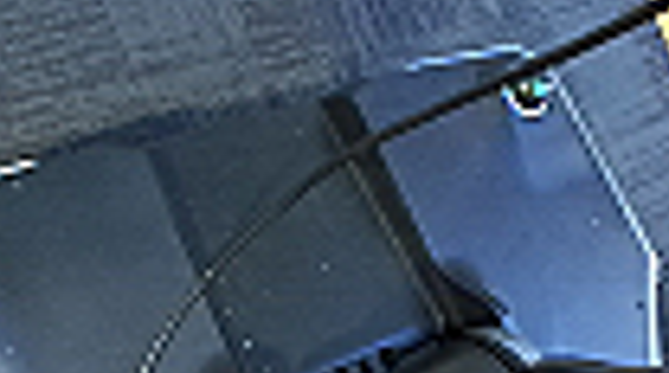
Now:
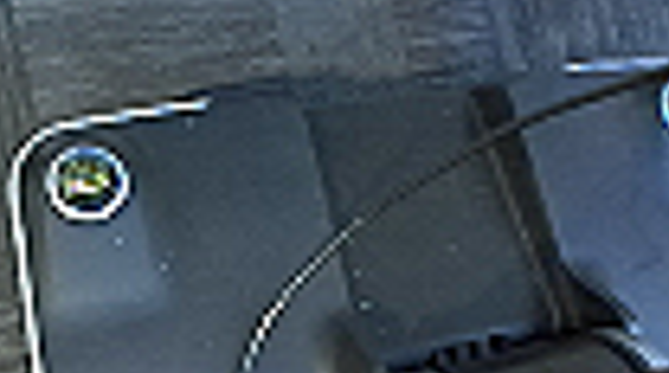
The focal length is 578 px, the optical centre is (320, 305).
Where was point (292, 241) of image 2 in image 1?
[153, 294]
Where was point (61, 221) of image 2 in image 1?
out of view
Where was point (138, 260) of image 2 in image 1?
out of view
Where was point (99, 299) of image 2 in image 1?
out of view
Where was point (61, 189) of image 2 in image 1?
out of view
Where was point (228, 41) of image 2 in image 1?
[61, 77]
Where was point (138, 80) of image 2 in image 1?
out of view
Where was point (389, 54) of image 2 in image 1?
[242, 69]
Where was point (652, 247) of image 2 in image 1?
[518, 233]
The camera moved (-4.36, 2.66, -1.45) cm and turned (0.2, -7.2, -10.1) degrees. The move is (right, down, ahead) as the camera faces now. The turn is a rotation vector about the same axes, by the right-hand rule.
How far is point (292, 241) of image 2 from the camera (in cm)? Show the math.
Match in image 1: (153, 294)
Lens distortion: small
Corrected for the turn = (153, 294) rotated by (-0.2, 7.2, 10.1) degrees = (233, 274)
Parallax in x = 233 − 292 = -59 px
Pixels from centre = 233 − 320 = -87 px
Depth = (focal length × move right − pixels from centre × move ahead) ÷ parallax = (578 × (-4.36) − (-87) × (-1.45)) ÷ (-59) = (-2520.08 − 126.15) ÷ (-59) = -2646.23 ÷ (-59) = 44.9 cm
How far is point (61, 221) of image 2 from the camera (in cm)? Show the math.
Match in image 1: out of view, so can't triangulate
Depth by eye ≈ 40.6 cm
